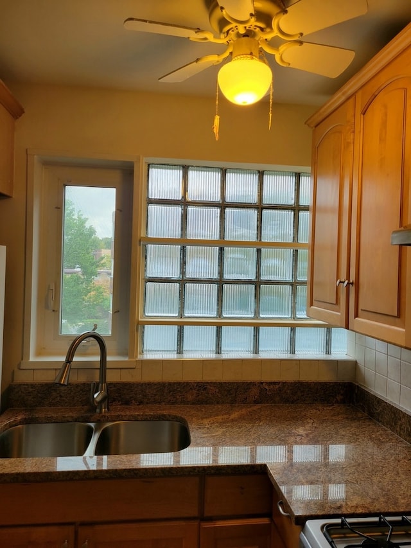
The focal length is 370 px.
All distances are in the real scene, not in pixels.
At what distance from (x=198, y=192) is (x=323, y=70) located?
3.05 feet

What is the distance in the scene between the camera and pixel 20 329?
177cm

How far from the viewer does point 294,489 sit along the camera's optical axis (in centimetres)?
111

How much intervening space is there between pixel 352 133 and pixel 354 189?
22 centimetres

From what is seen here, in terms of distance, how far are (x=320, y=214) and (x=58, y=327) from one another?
4.64ft

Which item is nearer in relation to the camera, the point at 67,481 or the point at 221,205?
the point at 67,481

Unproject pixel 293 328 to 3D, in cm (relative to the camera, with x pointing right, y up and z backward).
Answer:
(50, -31, -207)

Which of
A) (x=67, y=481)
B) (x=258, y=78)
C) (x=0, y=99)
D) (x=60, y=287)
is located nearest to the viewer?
(x=258, y=78)

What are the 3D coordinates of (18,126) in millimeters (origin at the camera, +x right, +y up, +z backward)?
(-898, 705, -1767)

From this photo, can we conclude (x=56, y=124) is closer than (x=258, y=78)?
No

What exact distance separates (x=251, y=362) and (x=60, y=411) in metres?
0.95

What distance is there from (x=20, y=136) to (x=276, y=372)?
173 centimetres

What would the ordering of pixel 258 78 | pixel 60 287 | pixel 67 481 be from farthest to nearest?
pixel 60 287, pixel 67 481, pixel 258 78

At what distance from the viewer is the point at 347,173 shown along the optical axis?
4.72 ft

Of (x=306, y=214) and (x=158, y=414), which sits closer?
(x=158, y=414)

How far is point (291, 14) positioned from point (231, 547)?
5.48 ft

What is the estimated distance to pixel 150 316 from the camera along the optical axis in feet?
6.51

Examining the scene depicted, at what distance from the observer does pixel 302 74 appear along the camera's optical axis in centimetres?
162

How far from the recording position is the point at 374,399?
173cm

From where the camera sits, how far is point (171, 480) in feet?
4.19

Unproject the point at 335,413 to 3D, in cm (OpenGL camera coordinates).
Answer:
(63, -67, -177)

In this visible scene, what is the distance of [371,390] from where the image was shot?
1.79 m

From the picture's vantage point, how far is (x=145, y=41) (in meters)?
1.41
